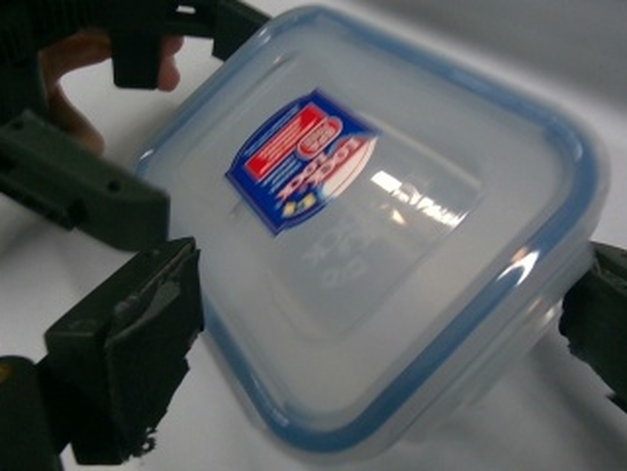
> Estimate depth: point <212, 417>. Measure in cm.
15.0cm
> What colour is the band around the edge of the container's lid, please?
Blue.
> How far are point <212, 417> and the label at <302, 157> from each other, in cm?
9.7cm
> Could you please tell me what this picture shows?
It shows a translucent plastic food container with a sticker on its lid, surrounded by dark gripper parts, with someone's fingers at the upper left.
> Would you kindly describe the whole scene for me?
A clear, rounded-corner plastic container with a blue-rimmed lid and a blue, red and white sticker sits tilted in the middle of the view. Dark gripper parts reach in from the left and right, and part of a hand can be seen at the upper left. The background is a plain, pale surface, and the image is slightly blurry.
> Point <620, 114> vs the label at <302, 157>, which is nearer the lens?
The label at <302, 157>
